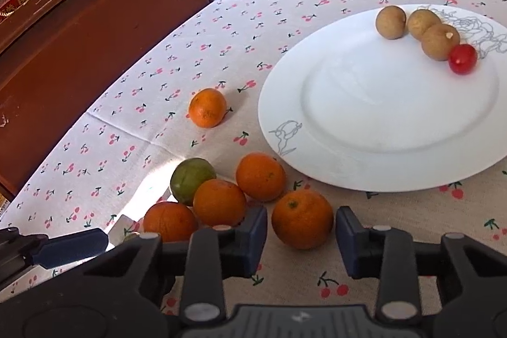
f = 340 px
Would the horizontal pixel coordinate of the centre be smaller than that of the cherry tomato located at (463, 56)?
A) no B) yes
B
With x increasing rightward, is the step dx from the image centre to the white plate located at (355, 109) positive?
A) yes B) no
A
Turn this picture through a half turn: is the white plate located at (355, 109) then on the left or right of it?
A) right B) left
B
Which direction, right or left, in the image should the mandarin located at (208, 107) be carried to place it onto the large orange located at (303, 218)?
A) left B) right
B
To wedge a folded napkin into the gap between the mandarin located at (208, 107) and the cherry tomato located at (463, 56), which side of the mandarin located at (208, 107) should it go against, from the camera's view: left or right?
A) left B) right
B
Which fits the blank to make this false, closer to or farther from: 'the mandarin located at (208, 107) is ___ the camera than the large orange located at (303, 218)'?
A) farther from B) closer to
B
